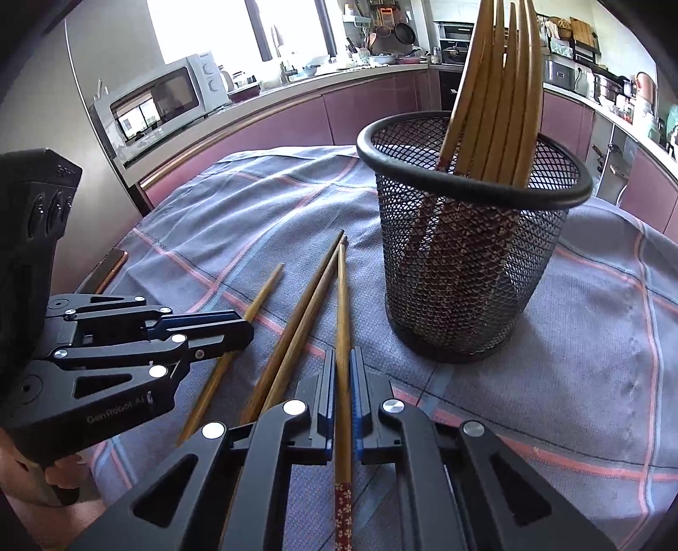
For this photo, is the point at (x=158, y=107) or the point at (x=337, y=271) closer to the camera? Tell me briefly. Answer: The point at (x=337, y=271) is the nearer one.
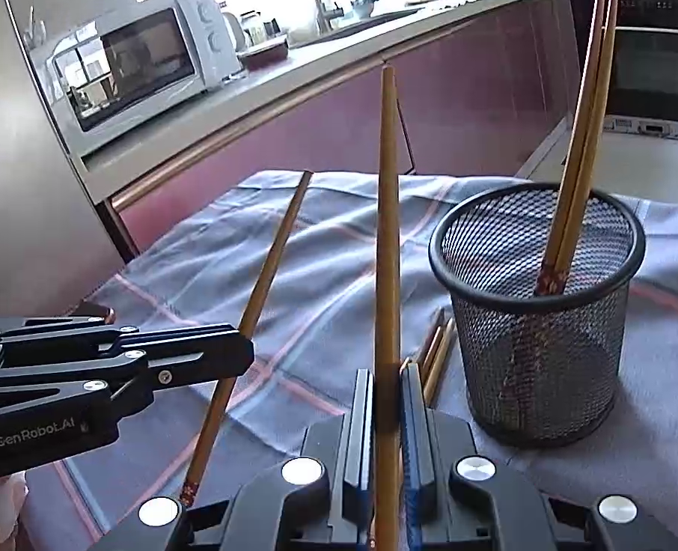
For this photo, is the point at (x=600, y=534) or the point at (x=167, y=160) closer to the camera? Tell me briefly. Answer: The point at (x=600, y=534) is the nearer one.
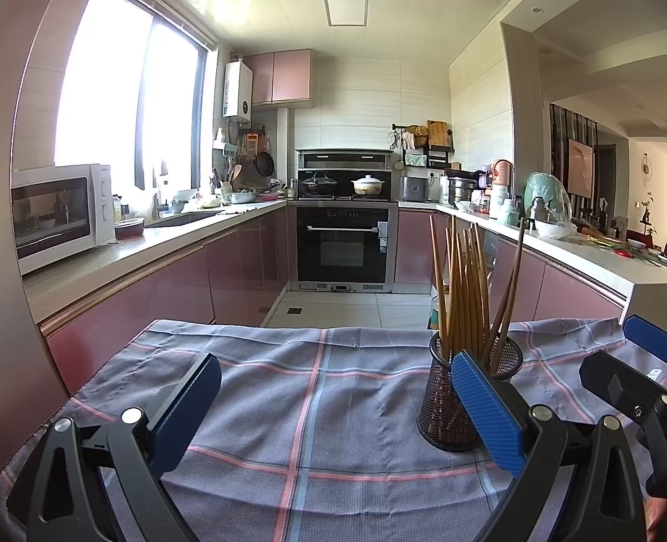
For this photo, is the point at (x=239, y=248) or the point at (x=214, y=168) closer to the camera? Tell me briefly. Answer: The point at (x=239, y=248) is the nearer one.
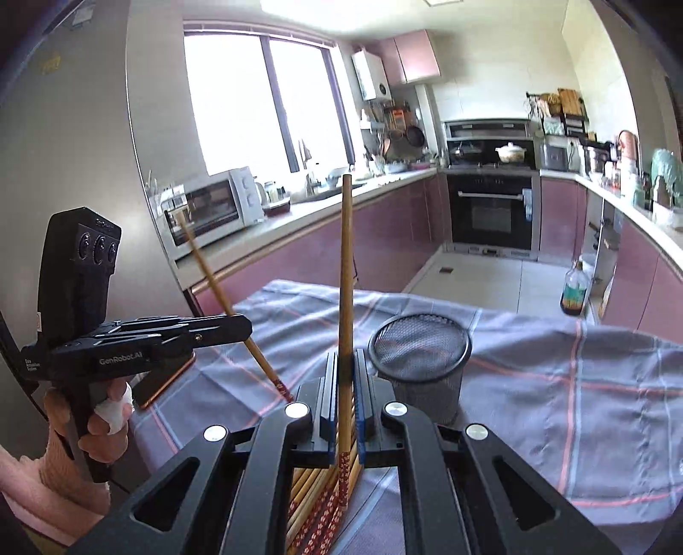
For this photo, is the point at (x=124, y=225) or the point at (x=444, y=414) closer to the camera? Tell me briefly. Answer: The point at (x=444, y=414) is the nearer one.
